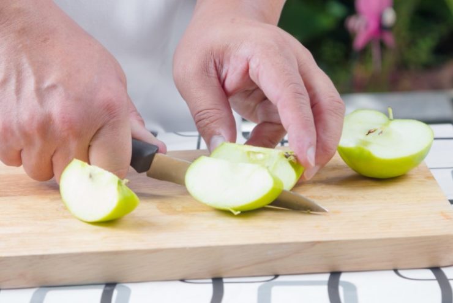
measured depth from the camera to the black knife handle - 824 millimetres
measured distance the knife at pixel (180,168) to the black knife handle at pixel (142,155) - 30 millimetres
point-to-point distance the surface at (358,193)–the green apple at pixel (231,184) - 101 millimetres
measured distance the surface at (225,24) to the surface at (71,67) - 149 millimetres
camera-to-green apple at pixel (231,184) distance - 782 millimetres
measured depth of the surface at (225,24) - 863 millimetres
